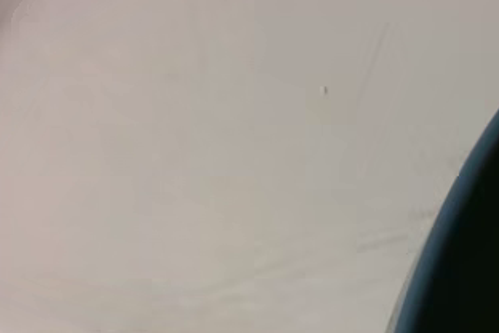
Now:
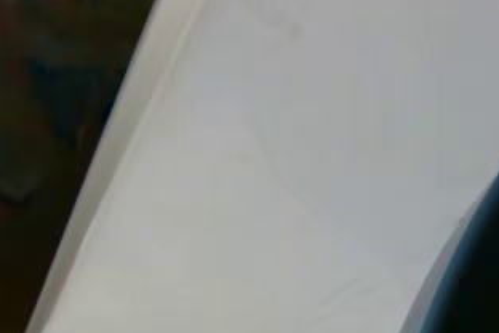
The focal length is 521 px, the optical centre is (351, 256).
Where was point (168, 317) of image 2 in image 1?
[37, 263]
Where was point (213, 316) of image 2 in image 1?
[96, 271]
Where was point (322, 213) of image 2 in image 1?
[260, 172]
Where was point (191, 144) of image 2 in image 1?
[97, 40]
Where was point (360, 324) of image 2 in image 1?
[277, 312]
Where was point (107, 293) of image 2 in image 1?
out of view
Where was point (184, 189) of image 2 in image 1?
[79, 102]
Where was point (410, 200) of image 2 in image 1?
[377, 178]
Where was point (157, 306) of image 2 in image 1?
[23, 247]
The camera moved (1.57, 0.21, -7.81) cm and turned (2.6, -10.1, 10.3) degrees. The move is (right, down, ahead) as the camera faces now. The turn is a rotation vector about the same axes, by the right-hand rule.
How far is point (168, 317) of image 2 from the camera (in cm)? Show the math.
Match in image 1: (37, 263)
Lens distortion: small
Corrected for the turn = (37, 263) rotated by (-2.6, 10.1, -10.3) degrees = (158, 329)
Shift in y = 329 - 317 = 12 px
Pixels from centre = 329 - 256 = 73 px
Depth = (focal length × move down - pixels from centre × move ahead) / shift = (521 × 0.21 - 73 × (-7.81)) / 12 = (109.41 - (-570.13)) / 12 = 679.54 / 12 = 56.6 cm
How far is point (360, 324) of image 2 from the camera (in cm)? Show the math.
Match in image 1: (277, 312)
Lens distortion: small
Corrected for the turn = (277, 312) rotated by (-2.6, 10.1, -10.3) degrees = (382, 340)
Shift in x = 382 - 360 = 22 px
Pixels from centre = 382 - 351 = 31 px
Depth = (focal length × move right - pixels from centre × move ahead) / shift = (521 × 1.57 - 31 × (-7.81)) / 22 = (817.97 - (-242.11)) / 22 = 1060.08 / 22 = 48.2 cm
